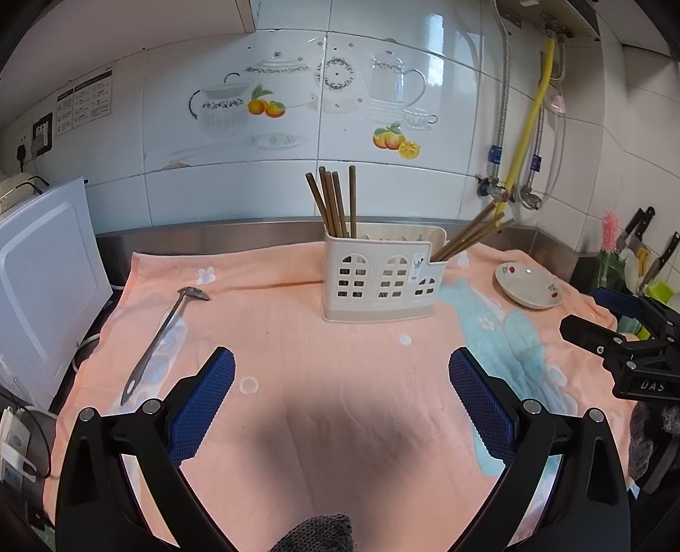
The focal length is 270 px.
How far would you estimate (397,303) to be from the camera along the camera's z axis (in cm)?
41.3

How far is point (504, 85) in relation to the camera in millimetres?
367

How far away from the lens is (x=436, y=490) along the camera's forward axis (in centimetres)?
19.1

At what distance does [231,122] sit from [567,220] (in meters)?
0.826

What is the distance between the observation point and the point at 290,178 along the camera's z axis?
448 millimetres

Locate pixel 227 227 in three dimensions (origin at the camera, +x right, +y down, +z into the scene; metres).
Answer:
(-0.202, -0.087, 0.445)

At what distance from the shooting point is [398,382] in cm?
32.0

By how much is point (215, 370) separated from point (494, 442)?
0.103 m

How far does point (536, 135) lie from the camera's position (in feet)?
1.478

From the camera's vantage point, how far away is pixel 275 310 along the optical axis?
425 mm

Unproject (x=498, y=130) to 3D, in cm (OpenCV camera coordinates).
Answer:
(33.8, -31.0, 43.3)

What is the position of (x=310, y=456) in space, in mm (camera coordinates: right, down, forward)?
(-30, 184, 226)

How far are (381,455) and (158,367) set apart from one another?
296 millimetres

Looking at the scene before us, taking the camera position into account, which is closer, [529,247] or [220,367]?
[220,367]

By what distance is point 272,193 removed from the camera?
45.5cm

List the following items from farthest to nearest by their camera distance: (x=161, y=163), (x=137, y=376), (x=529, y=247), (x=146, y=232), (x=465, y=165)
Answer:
(x=529, y=247), (x=465, y=165), (x=146, y=232), (x=161, y=163), (x=137, y=376)

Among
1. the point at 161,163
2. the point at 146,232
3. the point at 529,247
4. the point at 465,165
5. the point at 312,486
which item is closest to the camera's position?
the point at 312,486

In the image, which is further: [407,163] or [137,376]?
[407,163]

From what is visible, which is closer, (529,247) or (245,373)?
(245,373)

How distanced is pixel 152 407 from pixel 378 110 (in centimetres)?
50.5

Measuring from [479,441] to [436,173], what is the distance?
487mm

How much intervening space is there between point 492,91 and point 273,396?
703mm

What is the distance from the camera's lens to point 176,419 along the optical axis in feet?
0.202
